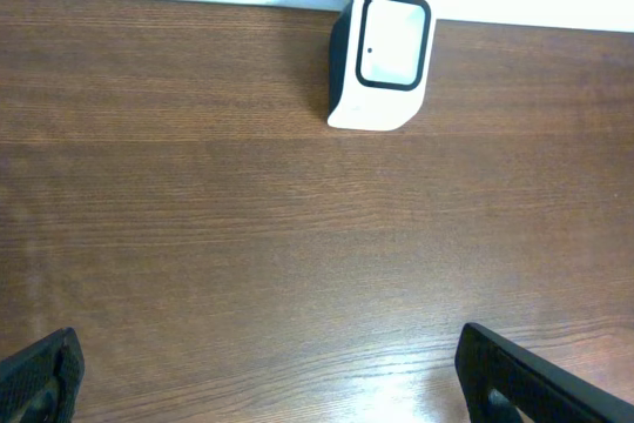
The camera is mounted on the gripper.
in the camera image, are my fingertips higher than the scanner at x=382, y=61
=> no
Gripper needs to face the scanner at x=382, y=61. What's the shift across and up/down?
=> right: 10.7 centimeters and up: 4.1 centimeters
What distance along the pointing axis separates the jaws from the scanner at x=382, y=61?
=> around 32.9 centimeters
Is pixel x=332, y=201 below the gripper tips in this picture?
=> no
